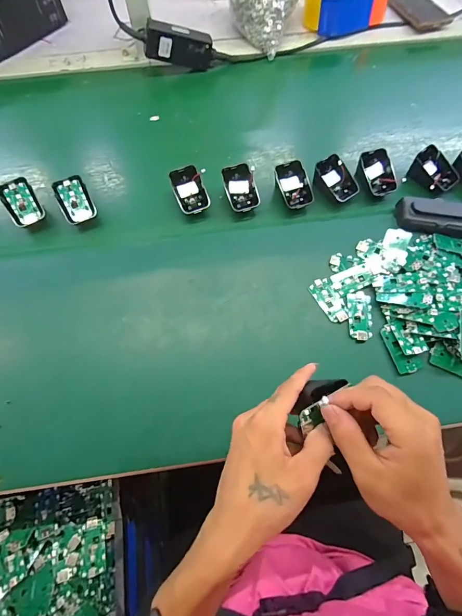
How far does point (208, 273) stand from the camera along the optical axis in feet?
1.566

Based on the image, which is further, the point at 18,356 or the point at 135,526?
the point at 135,526

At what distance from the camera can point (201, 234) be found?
51.4cm

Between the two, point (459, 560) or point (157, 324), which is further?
point (157, 324)

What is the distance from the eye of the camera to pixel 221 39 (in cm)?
69.5

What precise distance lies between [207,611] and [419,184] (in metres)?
0.586

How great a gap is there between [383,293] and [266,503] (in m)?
0.318

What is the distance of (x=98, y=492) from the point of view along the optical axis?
1.564 ft

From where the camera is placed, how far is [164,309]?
1.489ft

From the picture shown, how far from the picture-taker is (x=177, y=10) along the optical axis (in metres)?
0.754

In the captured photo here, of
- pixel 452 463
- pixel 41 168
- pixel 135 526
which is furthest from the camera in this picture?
pixel 452 463

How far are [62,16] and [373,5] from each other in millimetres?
615

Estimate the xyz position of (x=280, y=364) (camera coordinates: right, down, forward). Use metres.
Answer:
(0.062, 0.071, 0.439)

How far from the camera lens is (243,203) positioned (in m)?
0.521

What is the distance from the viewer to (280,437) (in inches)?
10.64

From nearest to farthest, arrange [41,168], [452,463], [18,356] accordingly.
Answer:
1. [18,356]
2. [41,168]
3. [452,463]

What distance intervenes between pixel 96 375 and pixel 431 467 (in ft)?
1.164

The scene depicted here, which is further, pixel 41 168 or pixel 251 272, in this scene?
pixel 41 168

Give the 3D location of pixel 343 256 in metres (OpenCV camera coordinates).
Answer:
(0.156, -0.072, 0.487)

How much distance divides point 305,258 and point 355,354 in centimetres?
14.5

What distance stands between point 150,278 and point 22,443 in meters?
0.247

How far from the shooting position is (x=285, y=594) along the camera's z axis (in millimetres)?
415

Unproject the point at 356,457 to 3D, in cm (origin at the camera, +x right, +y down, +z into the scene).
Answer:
(9.4, 11.2, 26.3)
